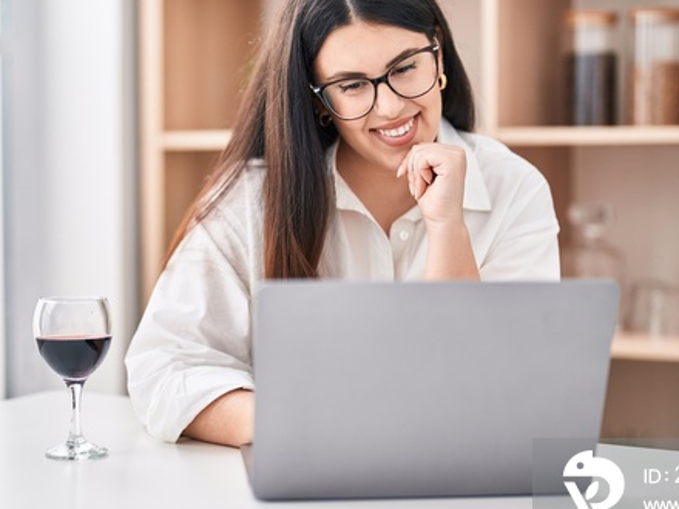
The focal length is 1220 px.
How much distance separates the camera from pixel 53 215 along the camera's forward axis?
3.41 m

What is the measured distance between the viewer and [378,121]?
184cm

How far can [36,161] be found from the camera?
341 cm

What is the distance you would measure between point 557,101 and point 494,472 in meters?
2.03

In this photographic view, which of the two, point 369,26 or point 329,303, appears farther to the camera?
point 369,26

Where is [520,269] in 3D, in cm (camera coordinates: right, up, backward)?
(28, -2, -191)

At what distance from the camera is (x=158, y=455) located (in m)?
1.44

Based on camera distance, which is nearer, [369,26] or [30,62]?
[369,26]

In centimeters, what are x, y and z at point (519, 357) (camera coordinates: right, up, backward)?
(17, -10, -119)

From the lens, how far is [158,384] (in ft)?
5.12

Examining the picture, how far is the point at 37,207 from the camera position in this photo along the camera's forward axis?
11.2 ft

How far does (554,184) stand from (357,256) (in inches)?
50.0

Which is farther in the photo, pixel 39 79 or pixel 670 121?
pixel 39 79

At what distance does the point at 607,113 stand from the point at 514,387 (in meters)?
1.89

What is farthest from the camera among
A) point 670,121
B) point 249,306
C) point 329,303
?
point 670,121

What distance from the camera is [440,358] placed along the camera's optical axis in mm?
1175

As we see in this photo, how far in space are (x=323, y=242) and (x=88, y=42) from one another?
1.67 m

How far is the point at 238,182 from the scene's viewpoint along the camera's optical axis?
192 centimetres

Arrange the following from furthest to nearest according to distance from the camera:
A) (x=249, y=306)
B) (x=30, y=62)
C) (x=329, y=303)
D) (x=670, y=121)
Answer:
(x=30, y=62) → (x=670, y=121) → (x=249, y=306) → (x=329, y=303)

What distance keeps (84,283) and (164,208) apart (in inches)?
11.9

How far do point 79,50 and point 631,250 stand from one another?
1573 mm

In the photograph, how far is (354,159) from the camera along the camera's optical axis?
204cm

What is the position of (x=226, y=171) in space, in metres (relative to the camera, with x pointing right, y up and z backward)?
(-0.18, 0.13, -1.93)
